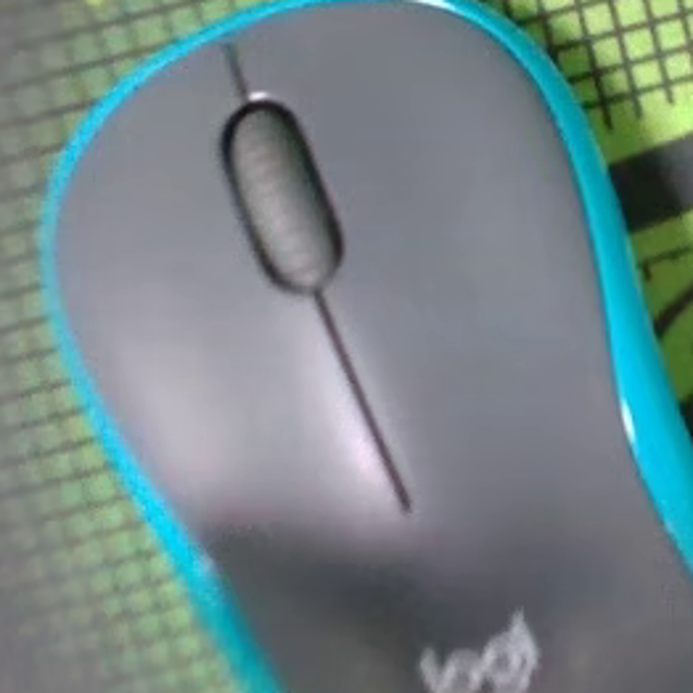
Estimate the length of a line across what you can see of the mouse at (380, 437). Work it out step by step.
Physical span: about 4.8 cm
Edges: (155, 528), (648, 330)
Span in the image = sqrt((648 - 155)^2 + (528 - 330)^2) = 531 px
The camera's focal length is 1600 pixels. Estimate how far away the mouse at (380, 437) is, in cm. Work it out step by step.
Depth = focal length * physical span / span in the image = 1600 * 4.8 / 531 = 14.5 cm
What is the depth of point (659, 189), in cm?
16.4
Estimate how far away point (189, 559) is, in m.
0.14
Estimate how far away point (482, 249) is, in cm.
13.8
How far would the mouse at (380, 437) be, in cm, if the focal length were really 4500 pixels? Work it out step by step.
Depth = focal length * physical span / span in the image = 4500 * 4.8 / 531 = 40.7 cm
